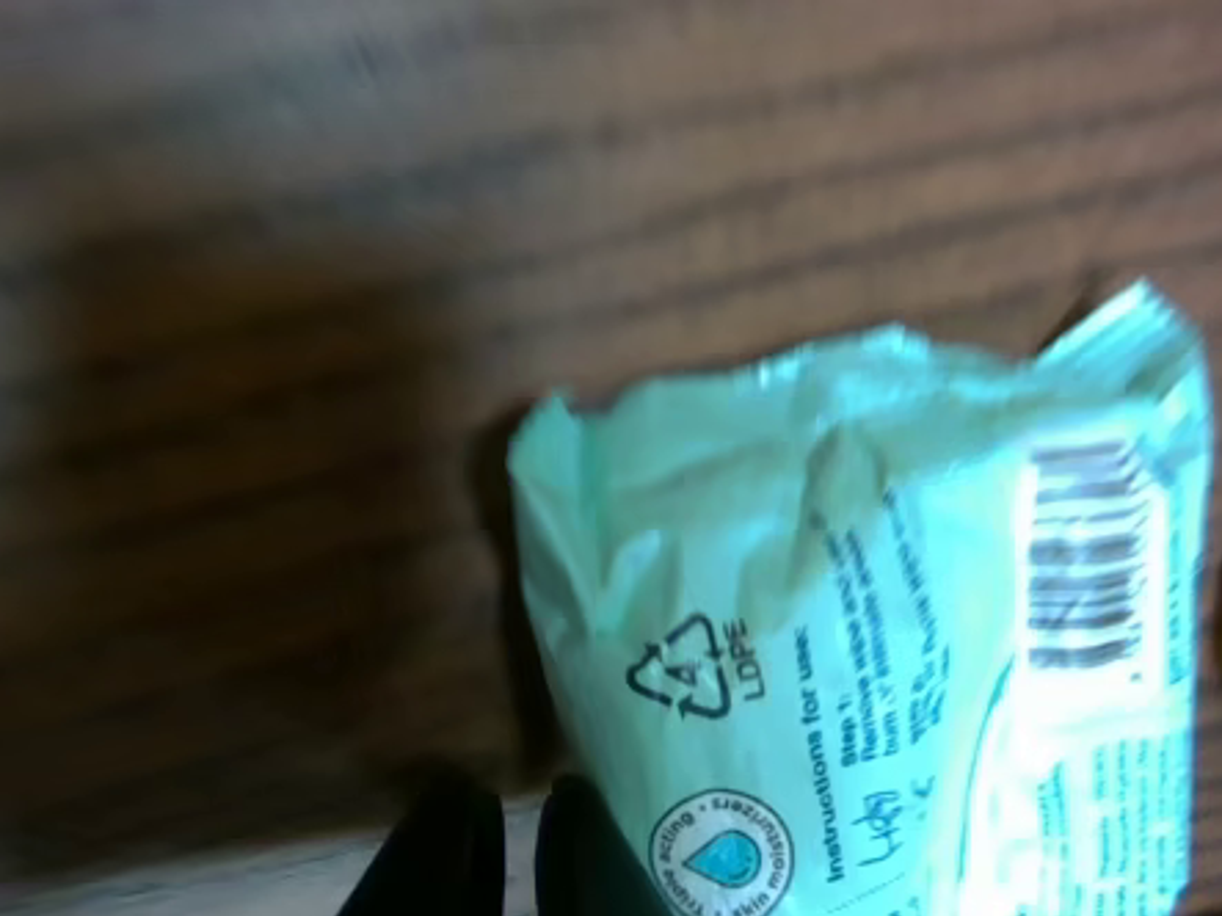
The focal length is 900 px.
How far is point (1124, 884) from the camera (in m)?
0.107
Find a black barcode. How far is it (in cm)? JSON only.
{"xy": [1093, 481], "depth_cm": 9.5}
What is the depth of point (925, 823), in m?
0.090
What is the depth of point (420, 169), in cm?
8.4
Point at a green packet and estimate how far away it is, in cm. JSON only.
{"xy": [859, 533], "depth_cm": 8.7}
